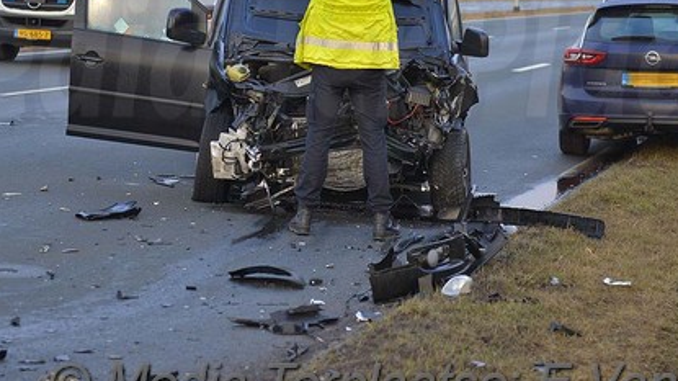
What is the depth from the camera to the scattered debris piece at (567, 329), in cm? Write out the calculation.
Edges: (550, 325), (582, 334)
True size parallel to the image plane ≈ 14.7 cm
Size in pixels = sqrt((582 - 550)^2 + (334 - 325)^2) = 33 px
Focal length ≈ 1510 px
Depth = focal length * true size / size in pixels = 1510 * 14.7 / 33 = 672.6 cm
